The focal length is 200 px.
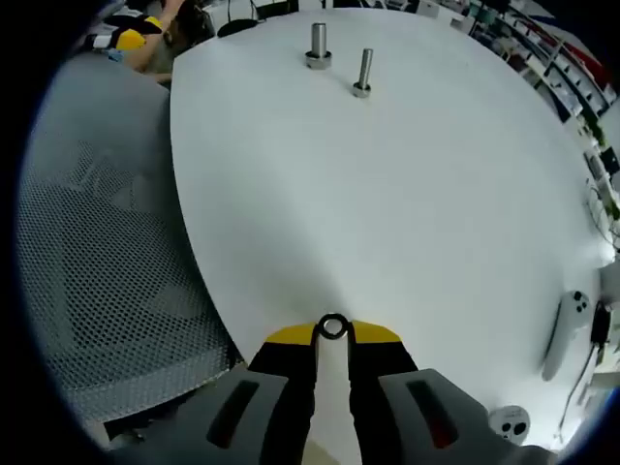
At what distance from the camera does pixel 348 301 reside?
13.6 cm

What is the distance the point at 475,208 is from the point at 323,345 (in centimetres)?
18.0

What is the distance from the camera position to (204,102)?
0.654 ft

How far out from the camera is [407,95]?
19.9 centimetres

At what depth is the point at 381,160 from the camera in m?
0.168

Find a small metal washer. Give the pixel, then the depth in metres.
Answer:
[333, 327], 0.127 metres

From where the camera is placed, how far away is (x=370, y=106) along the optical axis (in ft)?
0.621

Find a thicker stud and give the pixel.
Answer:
(318, 46)

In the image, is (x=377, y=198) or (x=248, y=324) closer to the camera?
(x=248, y=324)

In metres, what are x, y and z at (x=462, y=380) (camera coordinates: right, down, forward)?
(0.122, 0.130, 0.113)

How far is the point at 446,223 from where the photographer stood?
0.153 metres

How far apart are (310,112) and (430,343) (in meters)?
0.237

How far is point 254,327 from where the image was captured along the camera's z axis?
0.425ft

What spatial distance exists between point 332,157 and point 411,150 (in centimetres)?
7.7

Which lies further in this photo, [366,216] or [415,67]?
[415,67]

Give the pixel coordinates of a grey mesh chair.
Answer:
(97, 281)

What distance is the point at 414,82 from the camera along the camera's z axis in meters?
0.211

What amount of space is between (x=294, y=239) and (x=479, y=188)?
189mm

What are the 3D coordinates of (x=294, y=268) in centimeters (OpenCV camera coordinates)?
(-2.1, 2.6, 14.2)

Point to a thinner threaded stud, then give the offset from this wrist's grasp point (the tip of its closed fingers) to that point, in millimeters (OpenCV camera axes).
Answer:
[363, 73], offset (29, -218, 32)
